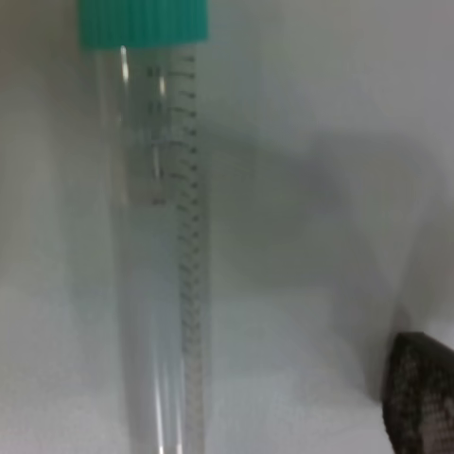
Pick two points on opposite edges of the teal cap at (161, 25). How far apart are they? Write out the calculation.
Actual span ≈ 2.5 cm
Opposite edges: (78, 25), (207, 25)
Apparent span = 207 - 78 = 129 px
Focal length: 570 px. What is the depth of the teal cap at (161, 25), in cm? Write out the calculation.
Distance = focal length * actual span / apparent span = 570 * 2.5 / 129 = 11.0 cm
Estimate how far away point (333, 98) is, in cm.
11.8
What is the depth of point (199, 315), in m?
0.132
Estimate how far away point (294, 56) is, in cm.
11.6
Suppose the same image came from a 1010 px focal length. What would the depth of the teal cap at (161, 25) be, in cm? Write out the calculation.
Distance = focal length * actual span / apparent span = 1010 * 2.5 / 129 = 19.6 cm
